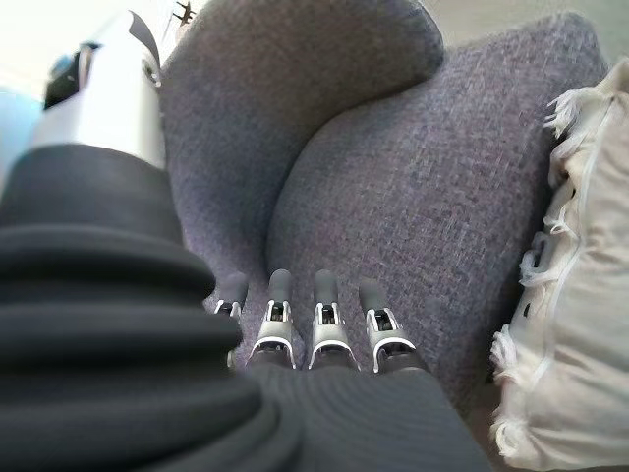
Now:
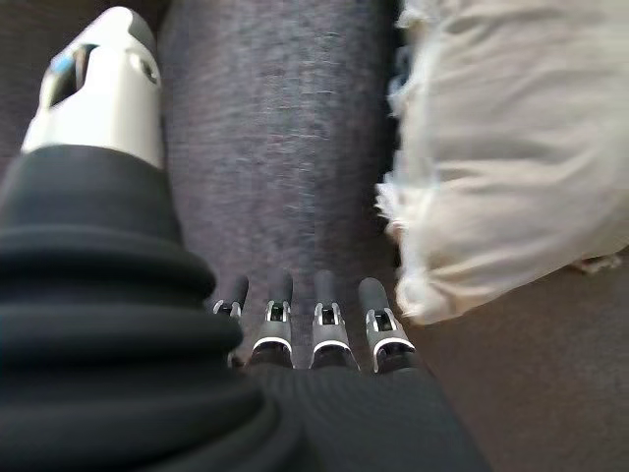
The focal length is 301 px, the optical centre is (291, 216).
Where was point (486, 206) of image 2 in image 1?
[591, 396]
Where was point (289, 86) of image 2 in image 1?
[443, 234]
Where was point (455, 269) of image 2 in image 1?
[552, 434]
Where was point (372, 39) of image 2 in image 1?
[520, 224]
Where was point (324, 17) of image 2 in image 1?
[488, 201]
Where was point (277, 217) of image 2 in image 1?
[400, 323]
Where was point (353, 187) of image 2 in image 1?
[472, 325]
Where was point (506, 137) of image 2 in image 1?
[619, 351]
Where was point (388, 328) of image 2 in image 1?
on the gripper
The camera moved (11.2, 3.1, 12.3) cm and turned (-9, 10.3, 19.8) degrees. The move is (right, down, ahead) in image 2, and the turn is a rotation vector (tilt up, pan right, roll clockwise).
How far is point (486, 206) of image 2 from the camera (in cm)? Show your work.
In image 1: (591, 396)
Lens distortion: small
Without the rotation = (591, 396) rotated by (9, -10.3, -19.8) degrees = (515, 237)
Parallax in y = 237 − 206 = 31 px
Pixels from centre = 237 − 216 = 21 px
Depth = (focal length × move down − pixels from centre × move ahead) / parallax = (301 × 3.1 − 21 × 12.3) / 31 = (933.1 − 258.3) / 31 = 674.8 / 31 = 21.8 cm
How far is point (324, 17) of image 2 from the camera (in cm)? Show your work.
In image 1: (488, 201)
Lens distortion: small
Without the rotation = (488, 201) rotated by (9, -10.3, -19.8) degrees = (401, 103)
Parallax in y = 103 − 17 = 86 px
Pixels from centre = 103 − 216 = -113 px
Depth = (focal length × move down − pixels from centre × move ahead) / parallax = (301 × 3.1 − (-113) × 12.3) / 86 = (933.1 − (-1389.9)) / 86 = 2323 / 86 = 27.0 cm
